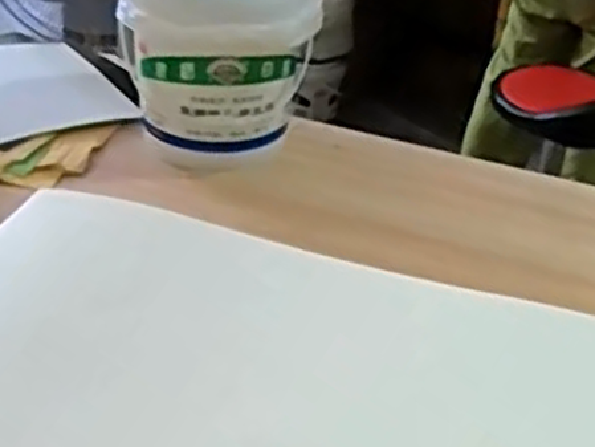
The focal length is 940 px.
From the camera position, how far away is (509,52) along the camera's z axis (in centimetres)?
233.1

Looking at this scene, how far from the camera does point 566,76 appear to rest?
229.8cm

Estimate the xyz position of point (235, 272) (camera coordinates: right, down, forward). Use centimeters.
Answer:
(-3.0, 2.3, 44.9)

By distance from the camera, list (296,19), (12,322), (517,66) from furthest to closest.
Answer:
(517,66) > (296,19) > (12,322)

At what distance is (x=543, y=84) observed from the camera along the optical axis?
2.261m

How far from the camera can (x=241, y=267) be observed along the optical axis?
0.449m

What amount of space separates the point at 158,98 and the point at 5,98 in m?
0.288

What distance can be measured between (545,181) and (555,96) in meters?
0.969

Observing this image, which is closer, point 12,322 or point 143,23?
point 12,322

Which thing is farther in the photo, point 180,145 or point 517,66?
point 517,66

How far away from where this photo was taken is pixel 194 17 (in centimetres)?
121.0

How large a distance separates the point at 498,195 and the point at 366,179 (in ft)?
0.609

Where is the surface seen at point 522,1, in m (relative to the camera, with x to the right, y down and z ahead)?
(0.538, -0.528, 2.263)

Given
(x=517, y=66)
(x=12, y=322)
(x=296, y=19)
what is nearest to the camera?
(x=12, y=322)

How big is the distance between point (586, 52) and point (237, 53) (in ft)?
4.310

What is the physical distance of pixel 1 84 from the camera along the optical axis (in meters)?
1.426

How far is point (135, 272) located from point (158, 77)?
33.35 inches

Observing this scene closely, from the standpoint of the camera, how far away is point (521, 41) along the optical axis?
2.305 meters

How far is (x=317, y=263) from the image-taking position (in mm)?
452

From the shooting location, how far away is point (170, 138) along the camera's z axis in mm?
1315

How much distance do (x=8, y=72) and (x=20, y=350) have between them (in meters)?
1.103

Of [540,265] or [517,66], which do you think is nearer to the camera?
[540,265]

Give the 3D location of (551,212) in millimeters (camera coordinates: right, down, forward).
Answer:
(342, -14, 1270)
